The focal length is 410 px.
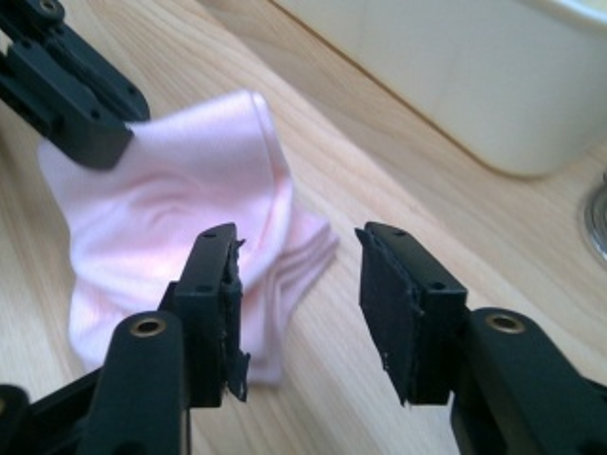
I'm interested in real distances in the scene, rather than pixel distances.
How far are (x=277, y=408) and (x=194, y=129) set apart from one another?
0.310 feet

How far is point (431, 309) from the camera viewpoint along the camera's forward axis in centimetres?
6.9

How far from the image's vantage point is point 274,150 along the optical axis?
140 mm

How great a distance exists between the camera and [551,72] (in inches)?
6.12

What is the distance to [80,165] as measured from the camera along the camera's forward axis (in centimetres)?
12.9

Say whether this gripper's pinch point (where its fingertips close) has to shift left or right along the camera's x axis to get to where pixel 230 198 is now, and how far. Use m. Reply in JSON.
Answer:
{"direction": "left", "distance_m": 0.024}

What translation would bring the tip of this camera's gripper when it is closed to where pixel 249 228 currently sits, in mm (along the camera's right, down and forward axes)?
(-18, -6, 33)

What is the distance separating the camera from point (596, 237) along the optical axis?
0.184 m

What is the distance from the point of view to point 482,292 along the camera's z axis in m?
0.166

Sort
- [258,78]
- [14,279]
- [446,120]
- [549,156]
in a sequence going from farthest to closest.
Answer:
[258,78] > [446,120] > [549,156] > [14,279]

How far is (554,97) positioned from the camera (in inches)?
6.35

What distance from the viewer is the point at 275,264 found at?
0.146 m

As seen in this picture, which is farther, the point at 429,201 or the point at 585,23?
the point at 429,201

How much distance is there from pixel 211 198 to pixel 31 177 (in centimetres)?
10.0

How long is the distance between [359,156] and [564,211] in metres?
0.093

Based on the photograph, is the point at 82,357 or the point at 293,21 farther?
the point at 293,21

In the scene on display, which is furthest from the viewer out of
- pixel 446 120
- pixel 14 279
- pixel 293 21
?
pixel 293 21

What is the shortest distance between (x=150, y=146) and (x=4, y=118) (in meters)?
0.130

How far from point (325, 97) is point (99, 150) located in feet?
0.443

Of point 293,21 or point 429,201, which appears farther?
point 293,21

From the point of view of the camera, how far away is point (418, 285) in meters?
0.071

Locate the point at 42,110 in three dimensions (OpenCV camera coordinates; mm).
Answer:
(-77, -35, 114)

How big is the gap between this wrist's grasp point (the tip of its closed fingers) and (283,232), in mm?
31

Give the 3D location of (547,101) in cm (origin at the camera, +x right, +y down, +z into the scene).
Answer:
(9.1, -4.8, 16.4)

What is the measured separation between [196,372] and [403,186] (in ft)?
0.484

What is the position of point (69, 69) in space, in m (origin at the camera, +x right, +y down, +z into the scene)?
(-0.076, -0.052, 0.127)

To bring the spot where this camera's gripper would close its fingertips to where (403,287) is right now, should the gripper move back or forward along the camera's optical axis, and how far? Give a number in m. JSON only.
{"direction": "back", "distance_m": 0.038}
